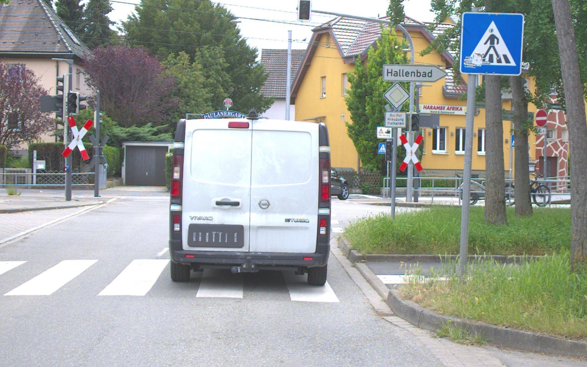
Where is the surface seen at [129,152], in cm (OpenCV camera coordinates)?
(-891, -167, 6153)

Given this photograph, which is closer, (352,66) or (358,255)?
(358,255)

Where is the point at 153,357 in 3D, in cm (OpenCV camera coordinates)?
(-104, 129, 842)

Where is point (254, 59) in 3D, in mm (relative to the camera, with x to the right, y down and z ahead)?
(-2694, -8414, 77248)

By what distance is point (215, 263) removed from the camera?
12.3 metres

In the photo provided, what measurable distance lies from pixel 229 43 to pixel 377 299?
210ft

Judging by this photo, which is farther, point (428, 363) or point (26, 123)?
point (26, 123)

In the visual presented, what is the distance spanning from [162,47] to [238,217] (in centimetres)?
6459

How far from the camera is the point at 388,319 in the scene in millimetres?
10814

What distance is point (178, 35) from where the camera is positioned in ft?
248

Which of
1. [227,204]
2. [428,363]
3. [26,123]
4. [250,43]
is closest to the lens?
[428,363]

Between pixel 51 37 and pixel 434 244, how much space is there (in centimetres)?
5441

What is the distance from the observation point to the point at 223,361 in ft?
27.6

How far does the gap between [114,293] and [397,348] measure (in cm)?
411

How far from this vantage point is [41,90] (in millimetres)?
58704

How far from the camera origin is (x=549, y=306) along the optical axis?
9.69 metres

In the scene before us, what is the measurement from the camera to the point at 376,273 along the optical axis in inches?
584

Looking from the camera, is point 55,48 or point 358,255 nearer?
point 358,255

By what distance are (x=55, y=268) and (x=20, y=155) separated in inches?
1843

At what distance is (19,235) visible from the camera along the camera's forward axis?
818 inches

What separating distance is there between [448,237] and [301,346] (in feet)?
25.0

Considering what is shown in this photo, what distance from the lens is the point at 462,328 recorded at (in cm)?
956

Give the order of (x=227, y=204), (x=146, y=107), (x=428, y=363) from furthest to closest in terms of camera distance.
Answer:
(x=146, y=107) → (x=227, y=204) → (x=428, y=363)
